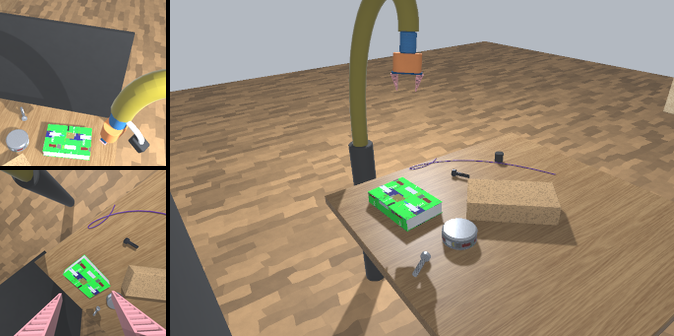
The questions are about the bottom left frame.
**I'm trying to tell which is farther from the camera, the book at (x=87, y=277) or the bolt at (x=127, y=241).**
the book

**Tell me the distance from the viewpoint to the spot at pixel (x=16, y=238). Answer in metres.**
1.059 m

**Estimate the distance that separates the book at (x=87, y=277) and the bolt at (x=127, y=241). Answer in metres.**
0.213 m

